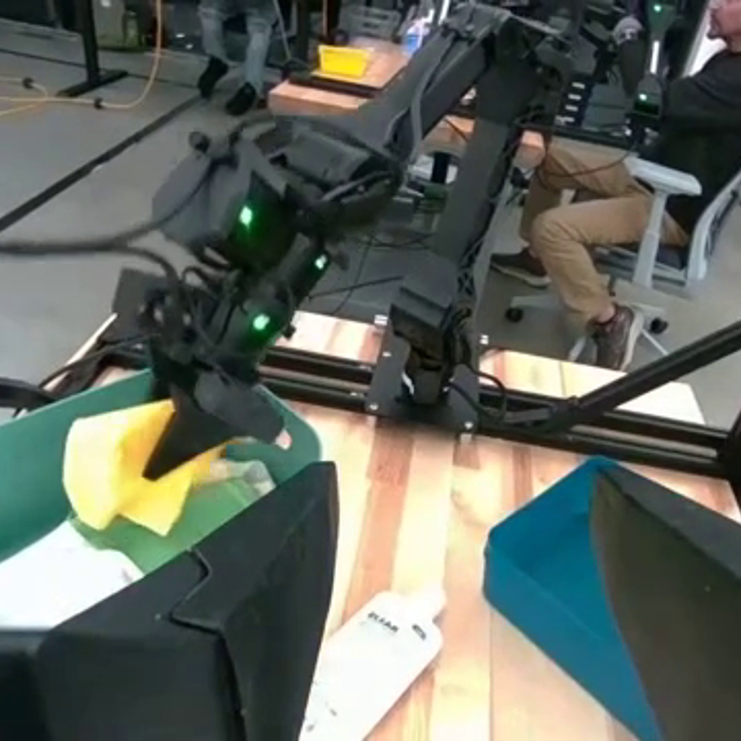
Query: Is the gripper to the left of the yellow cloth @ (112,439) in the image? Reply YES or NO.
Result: NO
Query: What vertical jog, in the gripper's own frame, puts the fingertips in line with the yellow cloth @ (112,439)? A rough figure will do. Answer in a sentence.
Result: The up/down move of the end effector in its own frame that lines it up with the yellow cloth @ (112,439) is 13 cm down.
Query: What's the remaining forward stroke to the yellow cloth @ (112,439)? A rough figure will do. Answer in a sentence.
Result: Along where the gripper points, the separation between its tips and the yellow cloth @ (112,439) is 30 cm.
